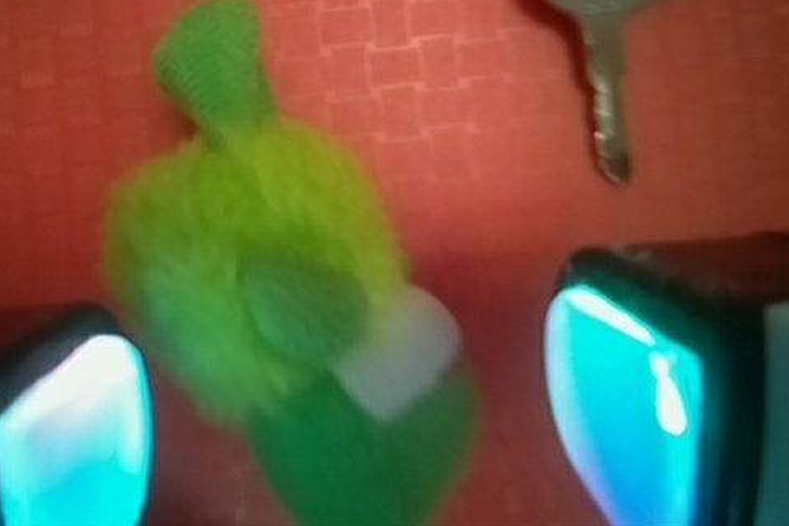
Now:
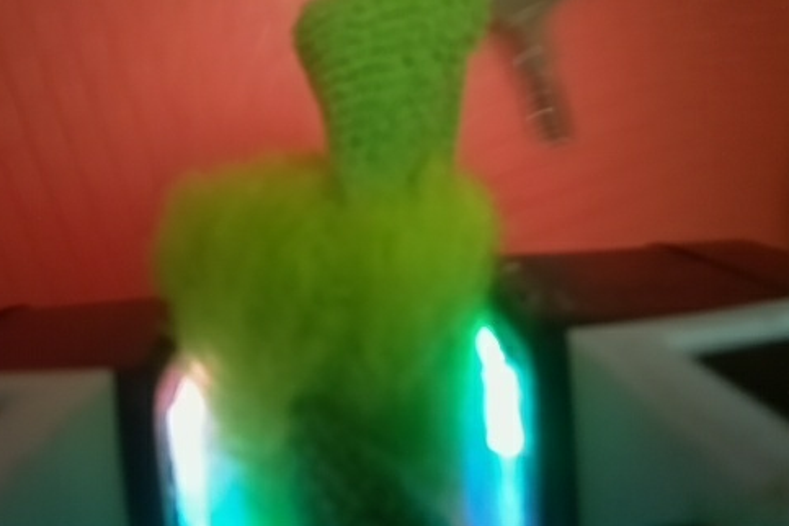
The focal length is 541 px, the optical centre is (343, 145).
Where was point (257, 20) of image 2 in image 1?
out of view
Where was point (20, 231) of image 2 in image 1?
out of view
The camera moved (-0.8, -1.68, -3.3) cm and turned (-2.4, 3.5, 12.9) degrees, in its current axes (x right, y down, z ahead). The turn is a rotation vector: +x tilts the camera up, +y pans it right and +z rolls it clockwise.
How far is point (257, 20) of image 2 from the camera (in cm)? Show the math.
Match in image 1: out of view, so can't triangulate
Depth ≈ 13.0 cm
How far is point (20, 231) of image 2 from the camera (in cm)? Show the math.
Match in image 1: out of view, so can't triangulate
Depth ≈ 12.3 cm
